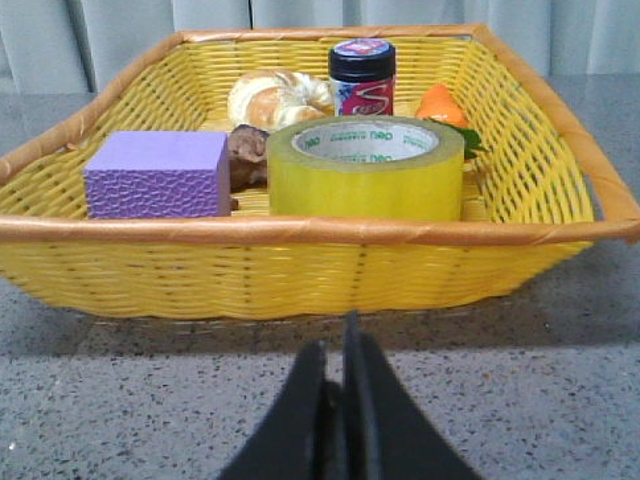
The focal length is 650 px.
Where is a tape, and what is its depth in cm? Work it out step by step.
Pixel: (366, 165)
Endpoints: (269, 163), (463, 171)
Size in the image = sqrt((463 - 269)^2 + (171 - 163)^2) = 194 px
Actual size: about 10.2 cm
Depth = focal length * actual size / size in the image = 650 * 10.2 / 194 = 34.2 cm
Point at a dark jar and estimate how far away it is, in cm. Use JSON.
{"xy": [364, 78], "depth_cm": 44.9}
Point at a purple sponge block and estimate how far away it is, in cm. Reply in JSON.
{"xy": [158, 173], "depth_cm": 29.9}
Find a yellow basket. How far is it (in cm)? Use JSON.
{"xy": [304, 267], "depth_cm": 26.4}
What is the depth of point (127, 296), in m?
0.288
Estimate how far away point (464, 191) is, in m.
0.423
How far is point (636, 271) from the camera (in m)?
0.330
